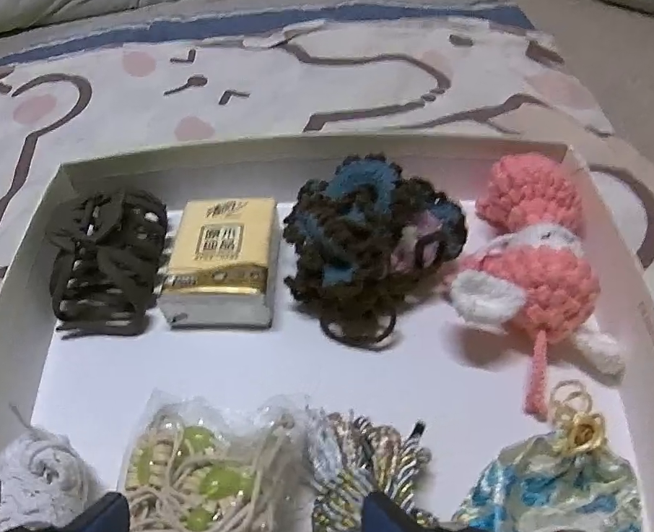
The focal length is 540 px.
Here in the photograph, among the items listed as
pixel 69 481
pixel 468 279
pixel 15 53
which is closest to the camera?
pixel 69 481

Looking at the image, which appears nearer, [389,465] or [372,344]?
[389,465]

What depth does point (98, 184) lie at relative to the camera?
0.313m

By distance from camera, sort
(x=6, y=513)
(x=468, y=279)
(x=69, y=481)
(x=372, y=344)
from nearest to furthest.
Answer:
(x=6, y=513) → (x=69, y=481) → (x=468, y=279) → (x=372, y=344)

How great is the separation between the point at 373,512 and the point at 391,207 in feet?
0.552

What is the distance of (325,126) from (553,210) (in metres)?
0.185

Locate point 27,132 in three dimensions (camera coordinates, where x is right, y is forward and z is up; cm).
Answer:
(-25.1, 40.5, 12.7)

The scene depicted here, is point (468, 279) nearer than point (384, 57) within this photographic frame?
Yes

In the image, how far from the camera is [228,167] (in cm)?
31.8

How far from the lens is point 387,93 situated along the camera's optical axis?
42.3 centimetres

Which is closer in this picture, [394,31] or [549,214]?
[549,214]

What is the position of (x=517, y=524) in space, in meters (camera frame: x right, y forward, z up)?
(0.077, 0.180, -0.094)

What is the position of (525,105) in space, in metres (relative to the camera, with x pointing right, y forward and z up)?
(0.161, 0.403, 0.134)

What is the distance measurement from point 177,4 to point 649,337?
615 mm

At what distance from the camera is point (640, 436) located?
0.227 metres

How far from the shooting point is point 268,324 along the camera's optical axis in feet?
0.890

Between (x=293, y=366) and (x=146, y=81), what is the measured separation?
1.052ft

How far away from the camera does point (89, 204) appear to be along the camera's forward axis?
0.901ft

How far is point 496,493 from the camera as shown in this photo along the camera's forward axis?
0.609ft

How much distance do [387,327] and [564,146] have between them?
168 millimetres

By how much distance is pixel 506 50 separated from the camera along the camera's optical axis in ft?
1.523

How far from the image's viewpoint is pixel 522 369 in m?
0.258

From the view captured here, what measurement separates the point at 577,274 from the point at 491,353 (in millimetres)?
61
